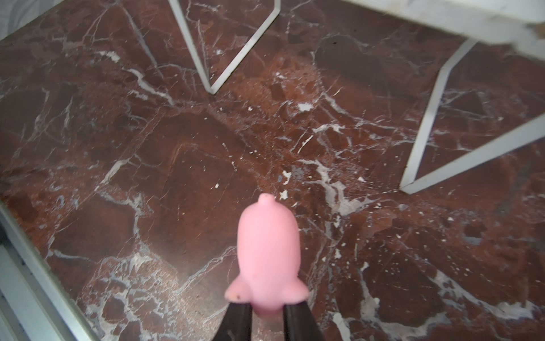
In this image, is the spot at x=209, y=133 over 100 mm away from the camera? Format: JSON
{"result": true}
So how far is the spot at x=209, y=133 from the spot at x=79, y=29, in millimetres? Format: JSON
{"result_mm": 353}
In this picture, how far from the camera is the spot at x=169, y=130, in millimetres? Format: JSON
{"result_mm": 271}
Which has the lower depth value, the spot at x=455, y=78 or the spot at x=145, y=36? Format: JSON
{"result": "spot at x=455, y=78"}
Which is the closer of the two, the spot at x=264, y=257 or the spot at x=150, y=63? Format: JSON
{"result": "spot at x=264, y=257"}
